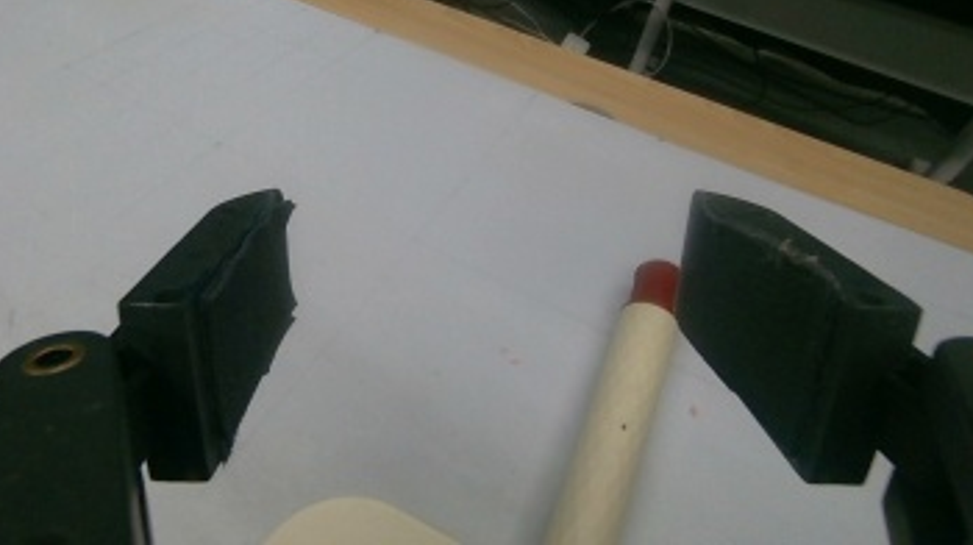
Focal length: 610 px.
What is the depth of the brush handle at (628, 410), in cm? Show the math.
Real size: about 2.1 cm
Edge pixels: (594, 399), (650, 417)
Size in pixels = sqrt((650 - 594)^2 + (417 - 399)^2) = 59 px
Distance from the camera = focal length * real size / size in pixels = 610 * 2.1 / 59 = 21.7 cm
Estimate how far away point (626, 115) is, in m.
0.398
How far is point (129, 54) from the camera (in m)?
0.367
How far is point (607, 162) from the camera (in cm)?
33.6
